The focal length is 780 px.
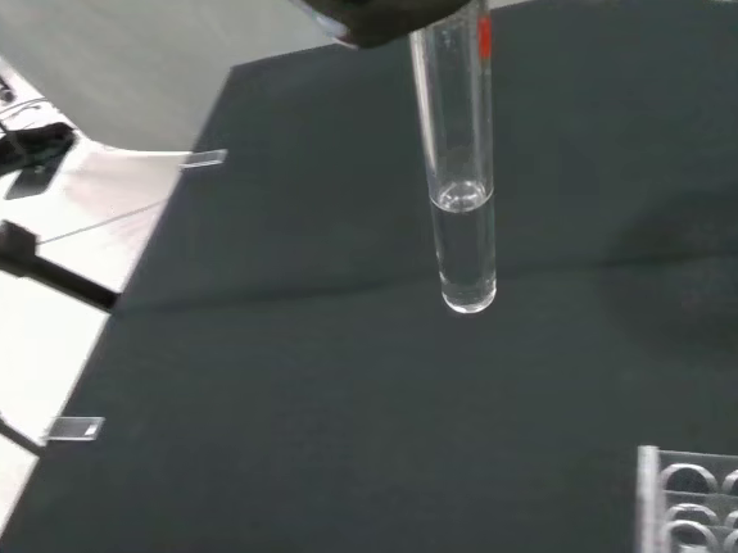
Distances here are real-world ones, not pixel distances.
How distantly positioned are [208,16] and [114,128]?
1.594 feet

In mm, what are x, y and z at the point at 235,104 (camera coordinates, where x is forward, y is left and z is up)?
(784, 133, 172)

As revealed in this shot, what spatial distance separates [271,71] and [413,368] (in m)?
0.43

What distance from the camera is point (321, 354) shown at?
20.67 inches

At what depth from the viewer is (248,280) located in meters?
0.60

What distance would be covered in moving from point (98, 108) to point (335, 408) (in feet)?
4.41

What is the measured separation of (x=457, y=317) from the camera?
0.51 metres

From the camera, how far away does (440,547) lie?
0.41 metres

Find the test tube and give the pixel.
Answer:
(462, 187)

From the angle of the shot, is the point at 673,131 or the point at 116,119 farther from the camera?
the point at 116,119

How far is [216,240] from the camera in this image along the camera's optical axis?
64.6 cm

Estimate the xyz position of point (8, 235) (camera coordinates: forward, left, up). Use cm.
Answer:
(60.3, 27.7, 3.2)

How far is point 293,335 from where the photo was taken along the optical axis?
1.788 feet

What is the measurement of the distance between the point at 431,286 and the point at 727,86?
259mm

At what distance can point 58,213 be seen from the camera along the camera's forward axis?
251.9 centimetres

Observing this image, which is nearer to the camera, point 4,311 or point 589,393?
point 589,393

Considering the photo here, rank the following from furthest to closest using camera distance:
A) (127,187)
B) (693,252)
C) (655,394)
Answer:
1. (127,187)
2. (693,252)
3. (655,394)

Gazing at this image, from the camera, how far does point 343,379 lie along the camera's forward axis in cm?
50.5
